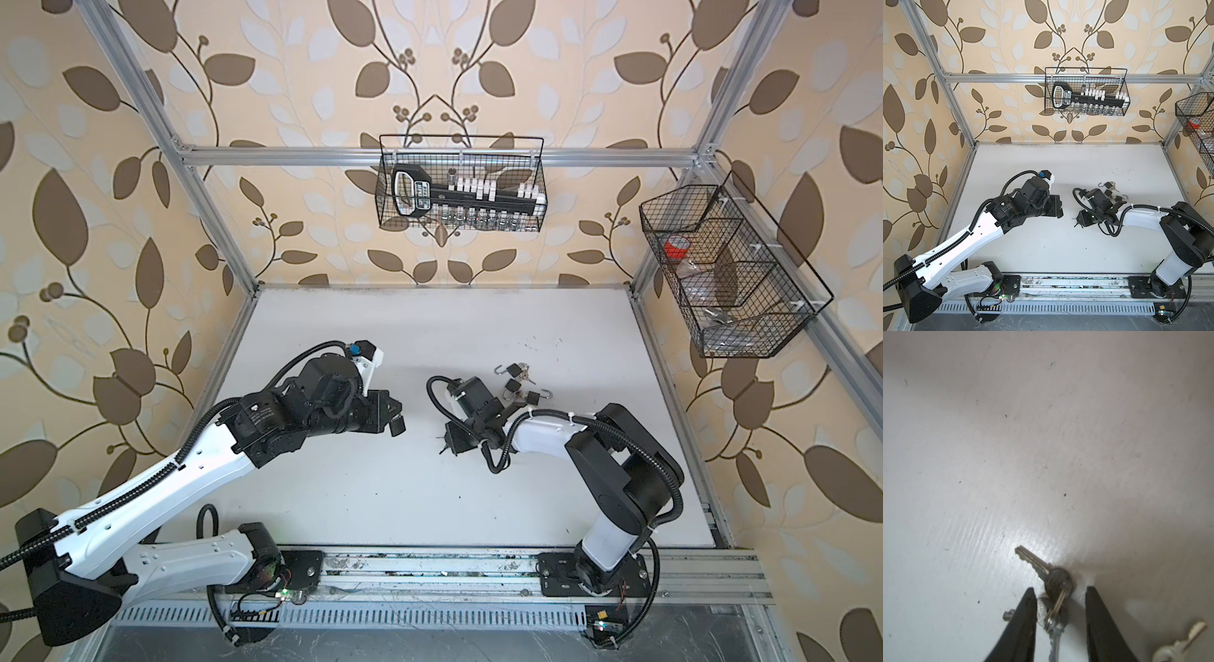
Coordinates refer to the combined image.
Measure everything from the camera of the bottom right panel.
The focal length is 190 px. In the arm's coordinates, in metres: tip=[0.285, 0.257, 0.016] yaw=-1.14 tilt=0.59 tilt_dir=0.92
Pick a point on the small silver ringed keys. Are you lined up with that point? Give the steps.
Small silver ringed keys: at (1055, 582)
Going straight down, the gripper lands at: (1063, 591)
Gap right in the image: about -0.005 m
Gap up in the image: about 0.003 m
Image right, in the arm's axes = (cos(yaw), sin(yaw)) = (cos(-1.14), sin(-1.14)) = (0.418, -0.909)
Image up, in the arm's axes = (-sin(yaw), cos(yaw)) = (0.909, 0.418)
Move = gap right * image right + gap up * image up = -0.005 * (0.418, -0.909) + 0.003 * (0.909, 0.418) = (0.001, 0.006) m
Goal = tip + move = (0.285, 0.257) + (0.001, 0.006) = (0.286, 0.263) m
Distance to move = sqrt(0.001^2 + 0.006^2) = 0.006 m
Lined up (within 0.02 m)? 0.006 < 0.02, so yes
